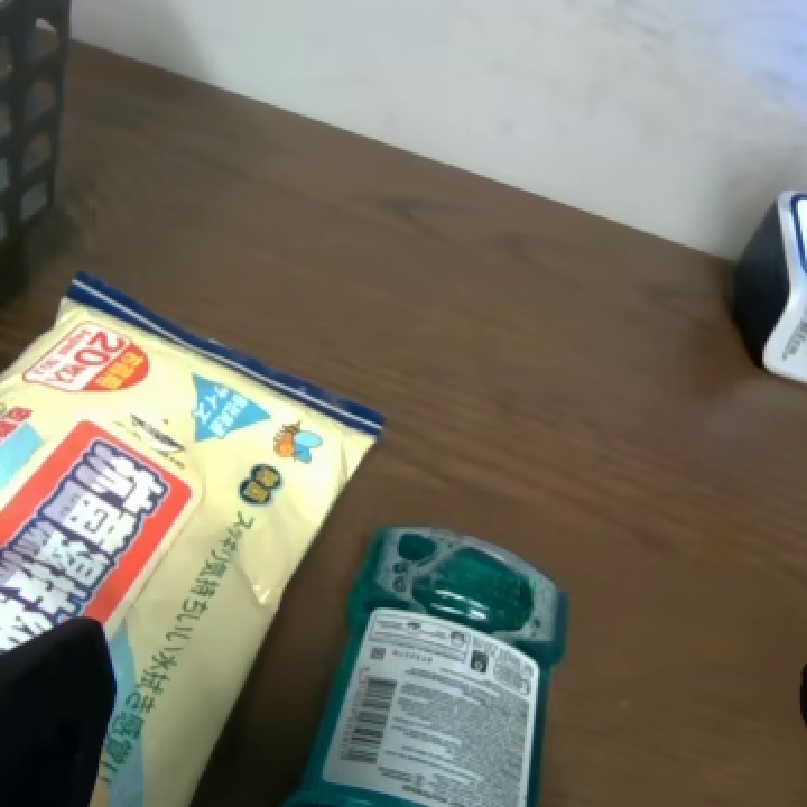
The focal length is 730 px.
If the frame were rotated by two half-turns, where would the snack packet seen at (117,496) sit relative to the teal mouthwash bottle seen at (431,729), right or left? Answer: left
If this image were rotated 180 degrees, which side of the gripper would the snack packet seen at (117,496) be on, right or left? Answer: right
